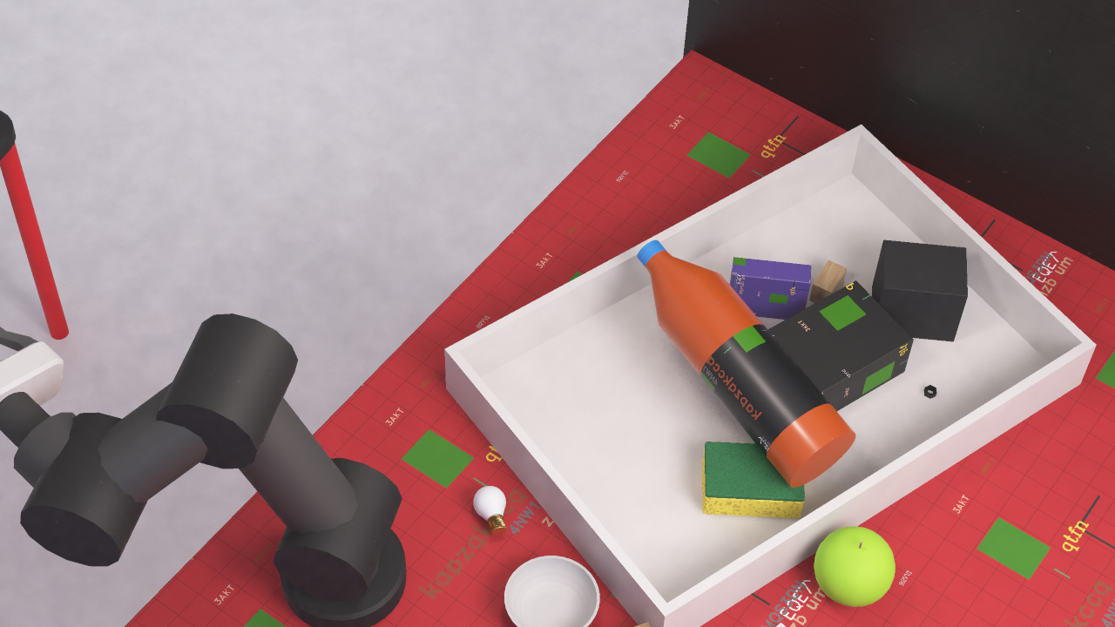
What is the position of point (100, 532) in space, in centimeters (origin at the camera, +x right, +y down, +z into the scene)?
(-41.6, 19.9, 179.0)

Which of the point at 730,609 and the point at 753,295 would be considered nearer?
the point at 730,609

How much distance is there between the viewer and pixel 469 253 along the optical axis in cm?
312.8

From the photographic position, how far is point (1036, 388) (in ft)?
7.082

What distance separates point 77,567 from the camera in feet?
9.072

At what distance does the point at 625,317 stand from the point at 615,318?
12 mm

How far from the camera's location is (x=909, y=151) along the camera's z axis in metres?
2.423

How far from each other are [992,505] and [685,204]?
1.736ft

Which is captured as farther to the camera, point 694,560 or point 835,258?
point 835,258

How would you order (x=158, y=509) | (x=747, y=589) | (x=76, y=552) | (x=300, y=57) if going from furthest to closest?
(x=300, y=57)
(x=158, y=509)
(x=747, y=589)
(x=76, y=552)

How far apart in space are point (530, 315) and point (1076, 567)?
0.648 meters

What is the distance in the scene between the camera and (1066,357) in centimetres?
216.7

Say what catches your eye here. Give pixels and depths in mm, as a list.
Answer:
- box (846, 344): 2182 mm

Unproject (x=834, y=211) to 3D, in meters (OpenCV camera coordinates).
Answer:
(0.335, -0.124, 2.383)

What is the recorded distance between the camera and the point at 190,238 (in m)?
3.133

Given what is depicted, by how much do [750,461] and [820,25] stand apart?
1.903 ft

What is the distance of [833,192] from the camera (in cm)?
240.1

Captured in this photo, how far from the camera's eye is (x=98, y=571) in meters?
2.762
